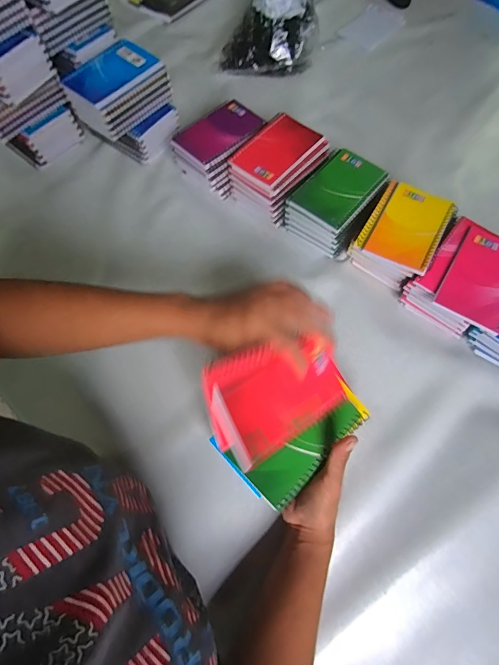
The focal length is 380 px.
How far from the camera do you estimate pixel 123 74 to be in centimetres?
56.9

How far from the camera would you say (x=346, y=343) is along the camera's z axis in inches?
19.33

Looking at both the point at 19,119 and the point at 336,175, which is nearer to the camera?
the point at 336,175

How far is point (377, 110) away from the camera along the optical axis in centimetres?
65.8

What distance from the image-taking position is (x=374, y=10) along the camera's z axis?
77.2 centimetres

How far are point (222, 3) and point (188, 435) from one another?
0.927 meters

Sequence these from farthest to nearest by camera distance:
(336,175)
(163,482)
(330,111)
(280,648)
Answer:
(330,111) → (336,175) → (163,482) → (280,648)

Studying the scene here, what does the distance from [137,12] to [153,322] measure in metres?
0.843

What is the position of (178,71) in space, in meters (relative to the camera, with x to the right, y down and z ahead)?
(-0.135, -0.511, 0.726)

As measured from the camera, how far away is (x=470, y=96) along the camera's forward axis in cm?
67.4

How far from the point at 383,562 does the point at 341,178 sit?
477mm

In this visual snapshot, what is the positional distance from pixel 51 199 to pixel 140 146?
163 millimetres

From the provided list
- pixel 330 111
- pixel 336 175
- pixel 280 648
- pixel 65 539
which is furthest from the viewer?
pixel 330 111

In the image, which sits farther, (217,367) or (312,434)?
(312,434)

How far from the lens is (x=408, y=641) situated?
0.376m

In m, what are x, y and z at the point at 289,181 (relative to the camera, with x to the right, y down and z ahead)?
(0.060, -0.219, 0.534)

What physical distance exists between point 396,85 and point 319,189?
1.191 feet

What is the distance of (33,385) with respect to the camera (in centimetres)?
47.9

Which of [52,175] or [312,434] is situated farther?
[52,175]

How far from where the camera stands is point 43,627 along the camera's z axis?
0.643 ft

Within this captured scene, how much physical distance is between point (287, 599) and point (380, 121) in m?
0.715

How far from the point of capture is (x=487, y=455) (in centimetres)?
42.0

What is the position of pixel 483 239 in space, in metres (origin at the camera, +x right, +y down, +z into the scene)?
(0.302, -0.121, 0.464)
